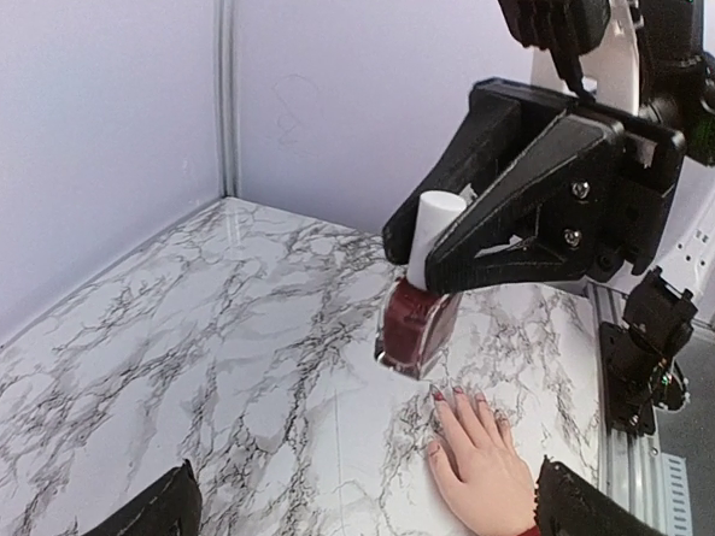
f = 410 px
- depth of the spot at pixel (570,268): 0.15 meters.
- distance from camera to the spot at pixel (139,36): 0.50 meters.
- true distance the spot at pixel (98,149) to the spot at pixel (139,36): 0.19 meters.
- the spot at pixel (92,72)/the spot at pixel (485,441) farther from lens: The spot at pixel (92,72).
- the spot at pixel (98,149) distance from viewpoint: 0.51 meters.
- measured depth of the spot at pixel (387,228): 0.14 meters.
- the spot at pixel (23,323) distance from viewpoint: 0.44 meters.
